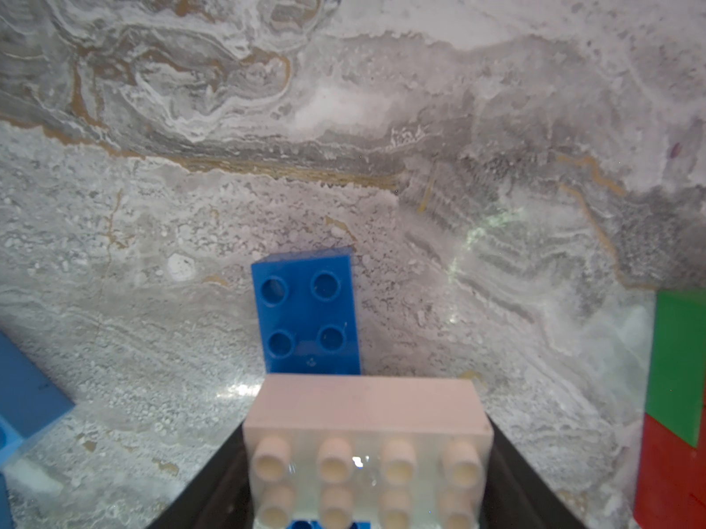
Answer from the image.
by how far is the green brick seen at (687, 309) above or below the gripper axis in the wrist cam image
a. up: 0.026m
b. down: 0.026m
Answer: a
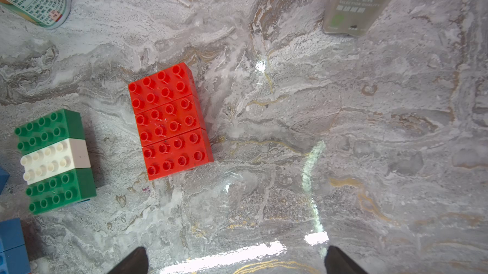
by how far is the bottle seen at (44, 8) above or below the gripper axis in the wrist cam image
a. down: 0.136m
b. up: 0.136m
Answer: b
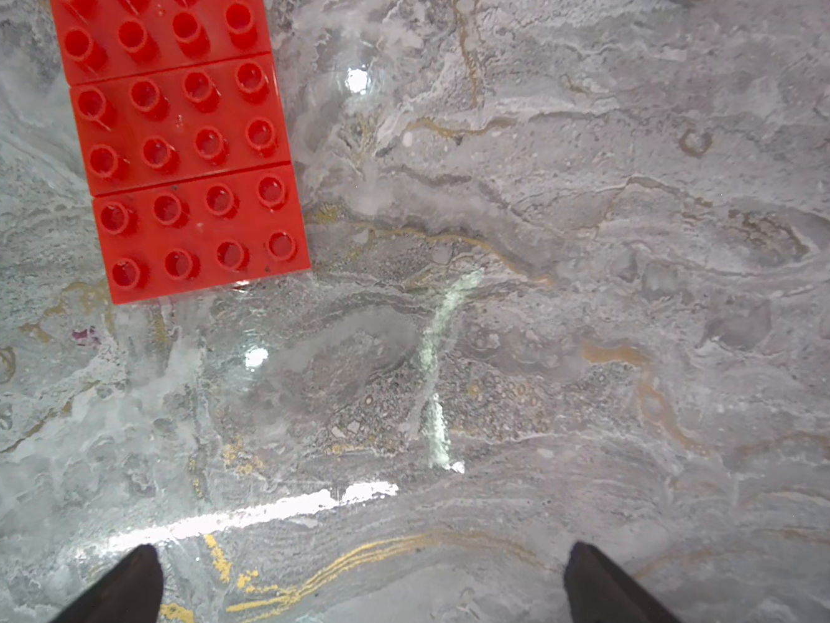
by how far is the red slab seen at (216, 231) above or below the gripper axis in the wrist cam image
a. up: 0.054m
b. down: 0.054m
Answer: a
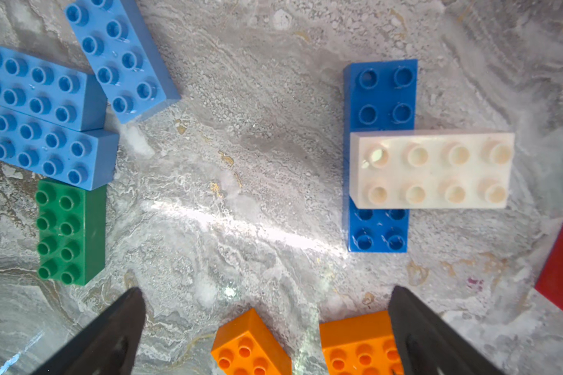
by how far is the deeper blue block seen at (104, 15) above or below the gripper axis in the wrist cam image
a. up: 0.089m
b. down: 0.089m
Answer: a
